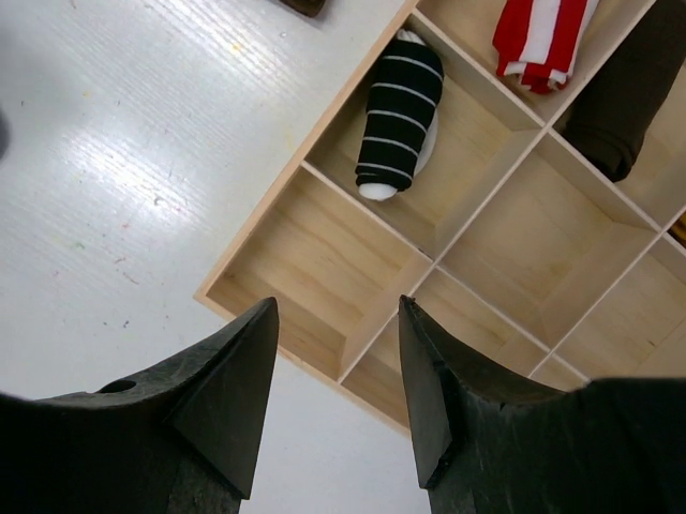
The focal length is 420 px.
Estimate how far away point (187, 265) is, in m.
0.319
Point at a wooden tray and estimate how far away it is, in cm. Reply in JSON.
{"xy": [549, 265], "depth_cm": 32.7}
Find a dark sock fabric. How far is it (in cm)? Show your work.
Location: (617, 106)
Edges: (602, 68), (664, 98)
Span in pixels = √((664 − 602)² + (98 − 68)²) = 69 px
Real span ≈ 4.3 cm
Depth = focal length × real span / span in pixels = 420 × 4.3 / 69 = 26.2 cm
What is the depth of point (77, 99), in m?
0.287
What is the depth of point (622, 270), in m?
0.284
